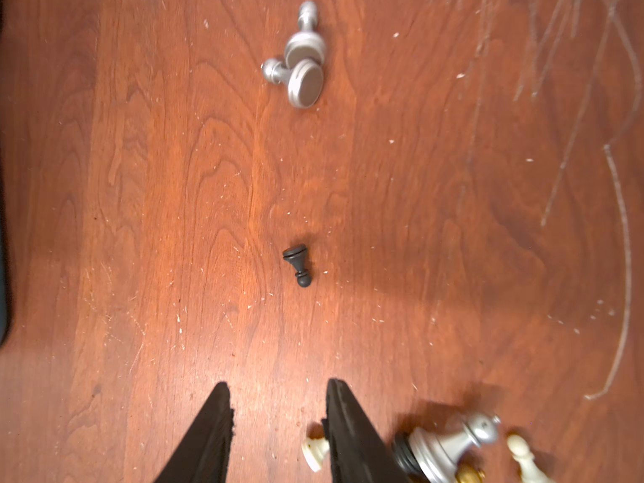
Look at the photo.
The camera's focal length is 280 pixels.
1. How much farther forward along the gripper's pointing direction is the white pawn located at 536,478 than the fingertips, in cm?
1 centimeter
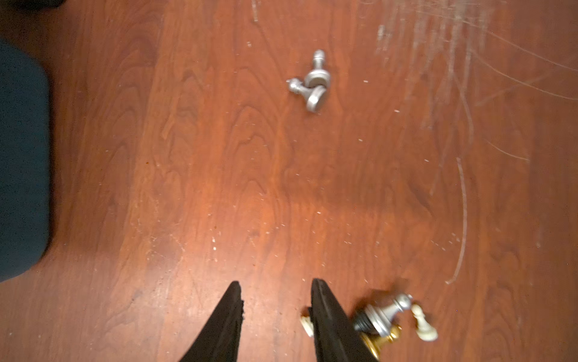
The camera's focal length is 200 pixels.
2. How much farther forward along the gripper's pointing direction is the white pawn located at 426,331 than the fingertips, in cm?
4 centimeters
